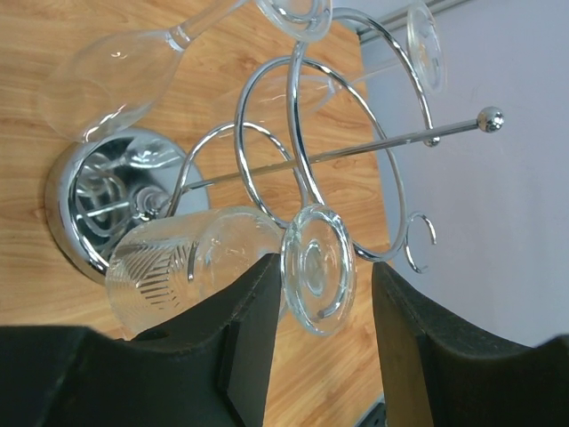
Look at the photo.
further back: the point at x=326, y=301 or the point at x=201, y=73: The point at x=201, y=73.
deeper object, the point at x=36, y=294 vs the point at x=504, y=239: The point at x=504, y=239.
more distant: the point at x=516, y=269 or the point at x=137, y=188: The point at x=516, y=269.
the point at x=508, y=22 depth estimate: 26.8 in.
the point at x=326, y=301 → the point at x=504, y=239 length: 27.3 in.
